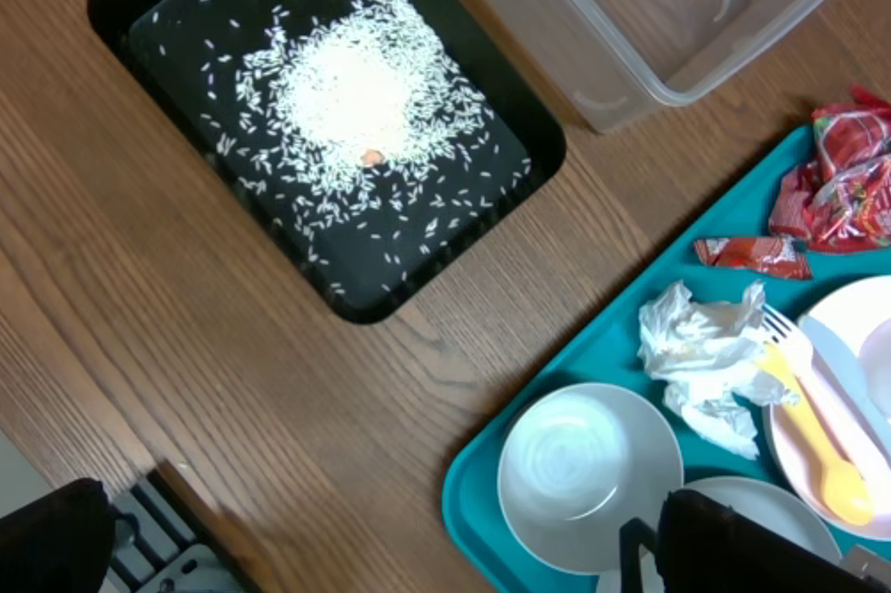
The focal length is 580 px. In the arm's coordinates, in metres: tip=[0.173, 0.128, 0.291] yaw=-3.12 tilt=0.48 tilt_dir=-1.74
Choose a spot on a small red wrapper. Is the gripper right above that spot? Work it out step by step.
Small red wrapper: pixel (765, 254)
Where the gripper would land: (342, 362)
Error right in the picture ≈ 0.288 m
Error up in the picture ≈ 0.077 m
Picture right, in the arm's axes = (cos(yaw), sin(yaw)) = (cos(-3.12), sin(-3.12)) = (-1.000, -0.022)
Picture up, in the arm's axes = (-sin(yaw), cos(yaw)) = (0.022, -1.000)
Move = error right · picture right + error up · picture up = 0.288 · (-1.000, -0.022) + 0.077 · (0.022, -1.000) = (-0.286, -0.083) m
New position = tip + move = (0.173, 0.128) + (-0.286, -0.083) = (-0.113, 0.045) m
Length of the move = √((-0.286)² + (-0.083)²) = 0.298 m
Lined up (within 0.02 m)? 0.298 ≥ 0.02, so no
